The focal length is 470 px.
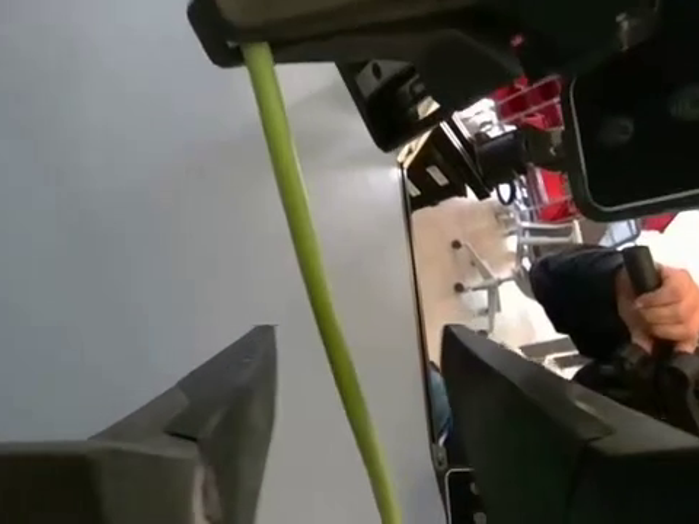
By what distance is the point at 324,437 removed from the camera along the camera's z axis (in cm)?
24.8

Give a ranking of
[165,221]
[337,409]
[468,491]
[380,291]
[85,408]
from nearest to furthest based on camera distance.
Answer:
[85,408], [165,221], [337,409], [468,491], [380,291]

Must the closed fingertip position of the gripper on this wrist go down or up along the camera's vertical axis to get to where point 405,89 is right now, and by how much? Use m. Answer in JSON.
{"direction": "up", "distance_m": 0.085}

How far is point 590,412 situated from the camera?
2.67 inches

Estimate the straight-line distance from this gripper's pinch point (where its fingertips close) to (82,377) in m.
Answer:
0.10

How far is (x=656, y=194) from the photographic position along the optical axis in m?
0.13

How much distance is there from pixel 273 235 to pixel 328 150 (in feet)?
0.40

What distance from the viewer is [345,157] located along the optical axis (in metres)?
0.39

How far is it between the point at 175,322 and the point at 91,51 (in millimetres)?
119

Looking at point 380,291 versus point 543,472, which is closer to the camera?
point 543,472

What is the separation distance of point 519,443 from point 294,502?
0.17 meters

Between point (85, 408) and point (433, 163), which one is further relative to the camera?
point (433, 163)

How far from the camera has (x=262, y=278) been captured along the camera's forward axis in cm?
24.5

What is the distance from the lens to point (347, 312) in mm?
311

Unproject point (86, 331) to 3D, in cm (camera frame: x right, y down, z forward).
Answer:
(-8.9, 2.3, 15.3)

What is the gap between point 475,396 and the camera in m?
0.09

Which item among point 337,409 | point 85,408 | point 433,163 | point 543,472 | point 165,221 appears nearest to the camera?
point 543,472

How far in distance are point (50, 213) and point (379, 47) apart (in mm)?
126

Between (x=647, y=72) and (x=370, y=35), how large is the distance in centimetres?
8.6

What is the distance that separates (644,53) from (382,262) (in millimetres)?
266

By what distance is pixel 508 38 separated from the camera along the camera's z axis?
0.11 meters

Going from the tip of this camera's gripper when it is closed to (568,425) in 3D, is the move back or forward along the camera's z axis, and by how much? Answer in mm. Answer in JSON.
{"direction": "back", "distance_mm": 46}

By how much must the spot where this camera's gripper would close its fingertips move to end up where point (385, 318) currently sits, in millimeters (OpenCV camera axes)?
(24, 22, 249)

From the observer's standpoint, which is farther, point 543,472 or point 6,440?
point 6,440

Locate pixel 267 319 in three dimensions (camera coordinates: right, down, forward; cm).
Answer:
(-4.2, 2.9, 23.9)

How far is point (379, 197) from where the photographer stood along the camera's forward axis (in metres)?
0.42

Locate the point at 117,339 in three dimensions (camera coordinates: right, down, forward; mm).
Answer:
(-83, 28, 162)
